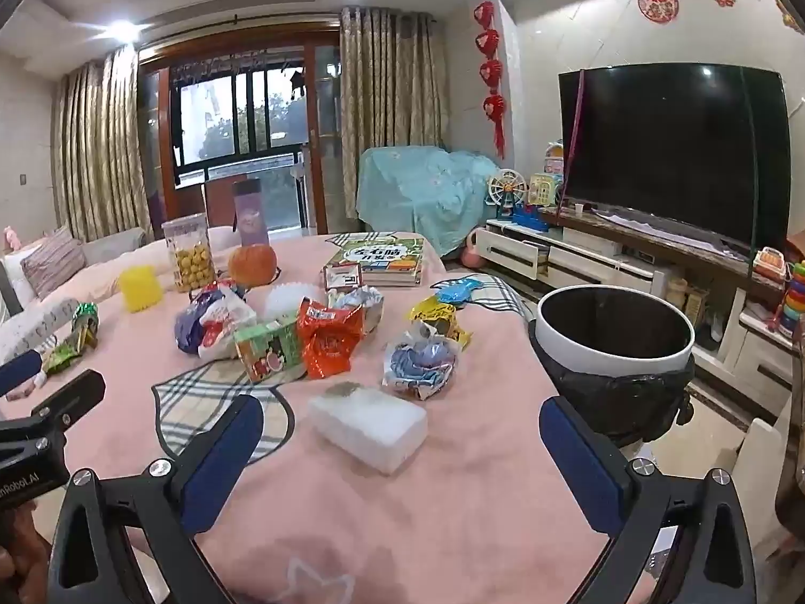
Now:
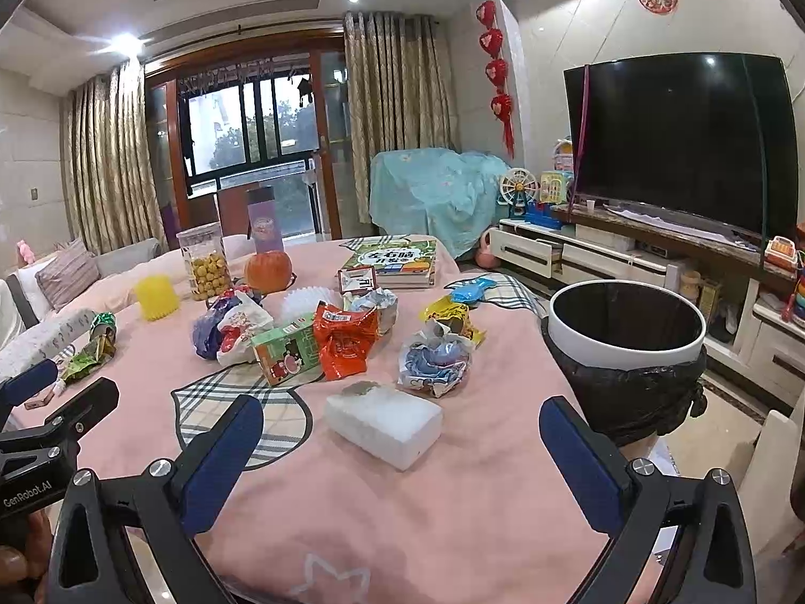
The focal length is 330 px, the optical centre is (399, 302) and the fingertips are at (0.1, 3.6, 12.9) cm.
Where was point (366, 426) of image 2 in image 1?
[350, 429]
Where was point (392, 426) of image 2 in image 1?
[377, 429]
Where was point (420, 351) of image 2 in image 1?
[406, 352]
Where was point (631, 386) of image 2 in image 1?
[619, 393]
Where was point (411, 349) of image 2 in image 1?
[397, 349]
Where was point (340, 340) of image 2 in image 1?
[323, 338]
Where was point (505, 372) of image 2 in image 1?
[492, 375]
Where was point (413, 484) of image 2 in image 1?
[399, 488]
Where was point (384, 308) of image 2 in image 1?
[370, 306]
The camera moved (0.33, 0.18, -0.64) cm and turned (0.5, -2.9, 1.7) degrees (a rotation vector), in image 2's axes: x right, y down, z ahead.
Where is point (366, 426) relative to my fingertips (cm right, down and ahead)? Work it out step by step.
In image 1: (350, 429)
Lens distortion: small
Without the rotation = (350, 429) rotated by (-0.5, 2.9, -1.7) degrees = (371, 433)
Shift in y = 433 - 426 = 7 px, too small to triangulate
Depth ≈ 21.0 cm
Right of the camera ≈ -2.3 cm
Down from the camera ≈ 8.3 cm
From the fingertips = (right, down, depth) - fingertips = (-2.3, 8.3, 21.0) - (0.1, 3.6, 12.9) = (-2.4, 4.7, 8.1) cm
Between the fingers? no
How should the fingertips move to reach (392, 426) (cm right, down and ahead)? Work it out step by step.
In image 1: (377, 429)
Lens distortion: small
Without the rotation = (377, 429) rotated by (-0.5, 2.9, -1.7) degrees = (398, 432)
Shift in x = 398 - 392 = 6 px, too small to triangulate
Depth ≈ 20.6 cm
Right of the camera ≈ -0.5 cm
Down from the camera ≈ 8.1 cm
From the fingertips = (right, down, depth) - fingertips = (-0.5, 8.1, 20.6) - (0.1, 3.6, 12.9) = (-0.6, 4.5, 7.7) cm
Between the fingers? no
